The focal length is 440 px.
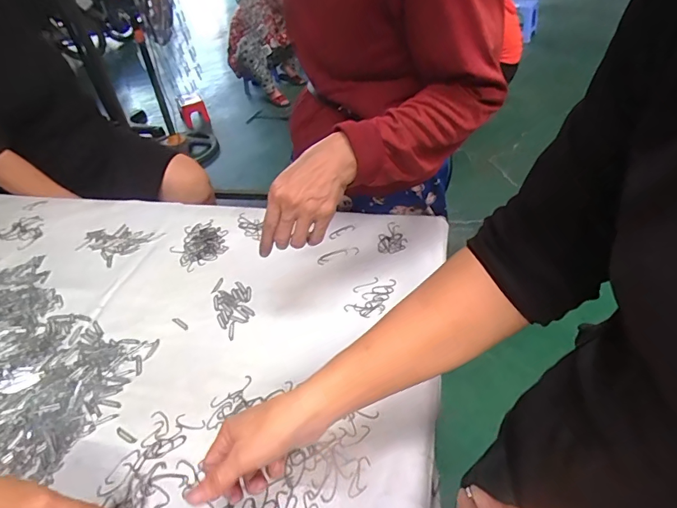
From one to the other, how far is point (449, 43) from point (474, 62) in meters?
0.037

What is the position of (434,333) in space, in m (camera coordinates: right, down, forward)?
(0.077, 0.063, 0.351)

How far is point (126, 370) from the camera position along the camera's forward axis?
1.848 feet

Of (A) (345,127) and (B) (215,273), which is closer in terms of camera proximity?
(A) (345,127)

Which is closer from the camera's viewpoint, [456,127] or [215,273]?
[456,127]

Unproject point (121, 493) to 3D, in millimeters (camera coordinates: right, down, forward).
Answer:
(-220, 243, 447)

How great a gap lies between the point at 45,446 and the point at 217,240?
368 millimetres

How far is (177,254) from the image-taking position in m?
0.729

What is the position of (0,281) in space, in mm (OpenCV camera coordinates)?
(-551, 45, 716)

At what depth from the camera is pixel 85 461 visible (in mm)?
480

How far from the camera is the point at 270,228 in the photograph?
1.618ft

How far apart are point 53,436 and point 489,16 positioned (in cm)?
67.1

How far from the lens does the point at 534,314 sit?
35.4 centimetres

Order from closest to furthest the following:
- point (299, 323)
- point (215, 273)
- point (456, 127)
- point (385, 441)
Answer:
point (385, 441) → point (456, 127) → point (299, 323) → point (215, 273)

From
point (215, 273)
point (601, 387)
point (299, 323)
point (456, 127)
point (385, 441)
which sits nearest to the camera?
point (601, 387)

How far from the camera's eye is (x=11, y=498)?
370mm

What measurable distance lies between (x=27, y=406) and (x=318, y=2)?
0.621m

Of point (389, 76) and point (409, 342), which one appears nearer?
point (409, 342)

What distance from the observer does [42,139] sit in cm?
126.0

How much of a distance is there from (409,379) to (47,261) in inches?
27.21

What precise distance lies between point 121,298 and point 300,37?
0.454m

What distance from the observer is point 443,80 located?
0.501m

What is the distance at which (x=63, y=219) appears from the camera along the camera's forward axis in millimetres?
838
